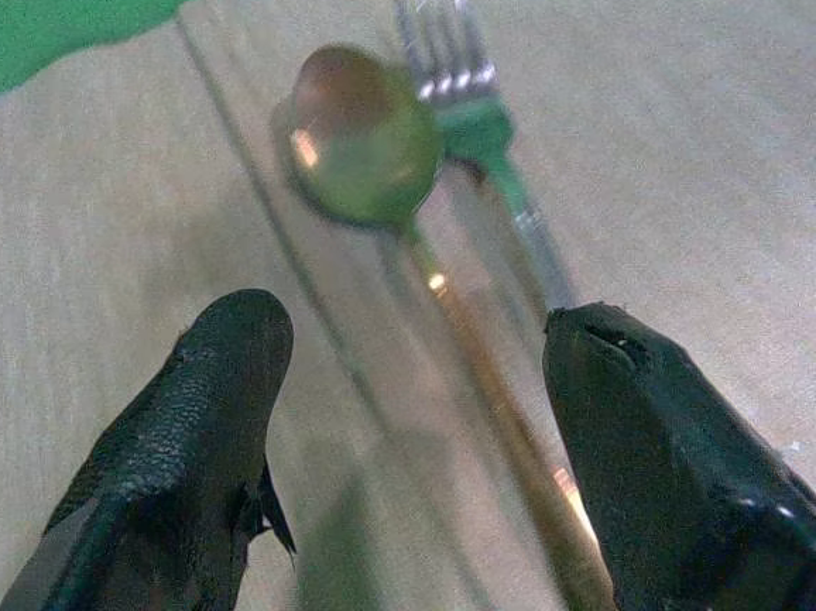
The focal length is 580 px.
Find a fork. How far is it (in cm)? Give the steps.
Location: (451, 68)
Opposite edges: (450, 157), (514, 134)
Size in pixels = √((514 − 450)² + (157 − 134)²) = 68 px
True size ≈ 2.0 cm
Depth = focal length × true size ÷ size in pixels = 580 × 2.0 ÷ 68 = 17.1 cm
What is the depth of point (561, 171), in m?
0.167
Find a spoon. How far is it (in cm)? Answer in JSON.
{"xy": [366, 141], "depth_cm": 16.6}
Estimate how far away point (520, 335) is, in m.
0.143
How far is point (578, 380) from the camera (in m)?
0.090
